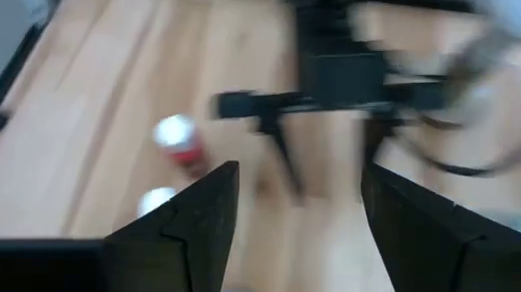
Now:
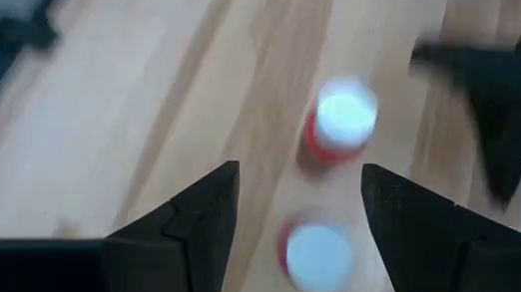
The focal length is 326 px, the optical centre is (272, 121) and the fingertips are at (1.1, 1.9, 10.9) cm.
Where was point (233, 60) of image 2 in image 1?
[135, 113]
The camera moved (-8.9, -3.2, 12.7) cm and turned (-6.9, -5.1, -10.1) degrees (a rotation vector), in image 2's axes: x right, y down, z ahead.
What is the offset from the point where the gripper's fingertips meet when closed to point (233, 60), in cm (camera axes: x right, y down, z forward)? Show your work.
Match in image 1: (135, 113)
Lens distortion: small
Without the rotation = (135, 113) rotated by (6.9, 5.1, 10.1) degrees = (173, 53)
Disparity in x = 173 - 233 = -60 px
Pixels from centre = 173 - 272 = -99 px
Depth = (focal length × move right - pixels from centre × move ahead) / disparity = (326 × (-8.9) - (-99) × 12.7) / (-60) = (-2901.4 - (-1257.3)) / (-60) = -1644.1 / (-60) = 27.4 cm
Right of the camera = (x - centre x) × depth / focal length = (233 - 272) × 27.4 / 326 = -3.3 cm
Down from the camera = (y - centre y) × depth / focal length = (60 - 121) × 27.4 / 326 = -5.1 cm
From the fingertips = (right, down, depth) - fingertips = (-3.3, -5.1, 27.4) - (1.1, 1.9, 10.9) = (-4.4, -7.0, 16.5) cm
Would the fingertips close on that exact spot? no
